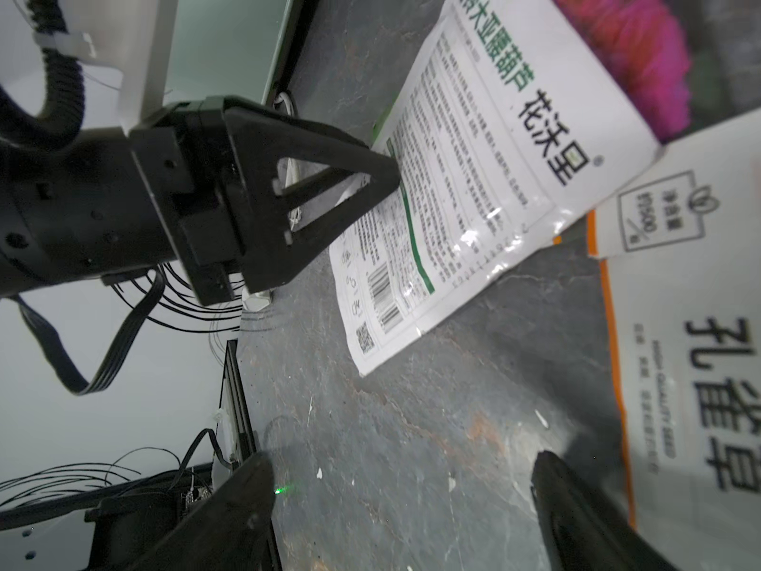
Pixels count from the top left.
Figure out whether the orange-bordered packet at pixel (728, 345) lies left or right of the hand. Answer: right
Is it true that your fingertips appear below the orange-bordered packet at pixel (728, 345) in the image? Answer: yes
